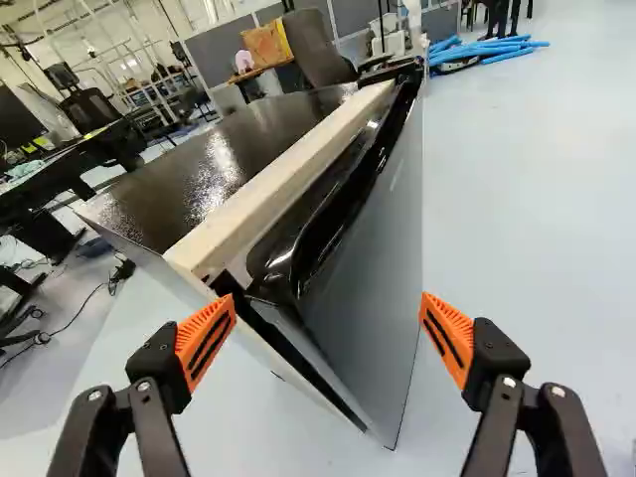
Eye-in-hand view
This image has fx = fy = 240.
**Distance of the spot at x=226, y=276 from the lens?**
around 20.2 cm

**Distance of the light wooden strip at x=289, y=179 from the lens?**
around 23.8 cm

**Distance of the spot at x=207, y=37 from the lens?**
around 250.6 cm

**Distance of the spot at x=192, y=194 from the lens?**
around 27.7 cm

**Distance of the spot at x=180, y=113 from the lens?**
around 474.1 cm

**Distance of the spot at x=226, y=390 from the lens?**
around 92.9 cm

